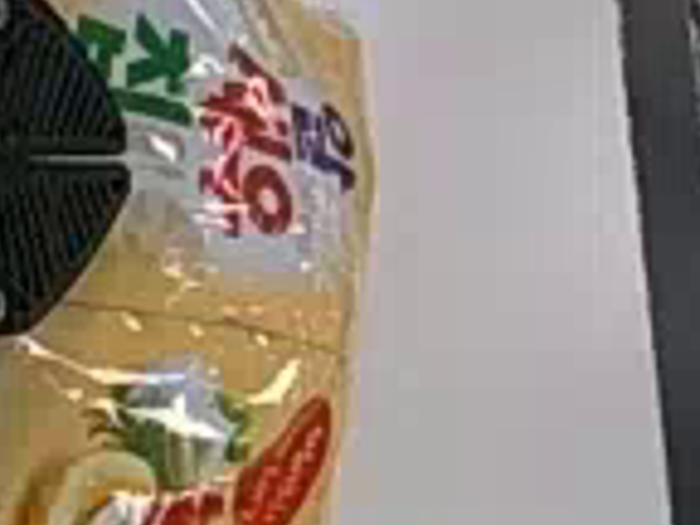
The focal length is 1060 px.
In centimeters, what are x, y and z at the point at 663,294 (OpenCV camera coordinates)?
(61.9, 6.1, 204.4)

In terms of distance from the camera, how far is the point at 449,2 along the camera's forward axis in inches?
15.93

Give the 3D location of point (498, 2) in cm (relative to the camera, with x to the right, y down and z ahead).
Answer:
(6.2, -10.9, 43.0)

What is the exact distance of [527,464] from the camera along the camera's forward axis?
0.386 meters

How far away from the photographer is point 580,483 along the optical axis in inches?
16.05

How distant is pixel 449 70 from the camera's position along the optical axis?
0.397 m

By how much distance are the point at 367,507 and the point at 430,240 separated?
9.5cm

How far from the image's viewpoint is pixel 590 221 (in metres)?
0.450

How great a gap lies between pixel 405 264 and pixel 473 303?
3.7 cm

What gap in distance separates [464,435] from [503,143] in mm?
119

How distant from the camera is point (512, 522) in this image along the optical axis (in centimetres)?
37.4

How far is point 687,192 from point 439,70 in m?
1.957

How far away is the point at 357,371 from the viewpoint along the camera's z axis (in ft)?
1.094

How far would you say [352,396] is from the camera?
0.329 m

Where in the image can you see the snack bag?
(245, 177)
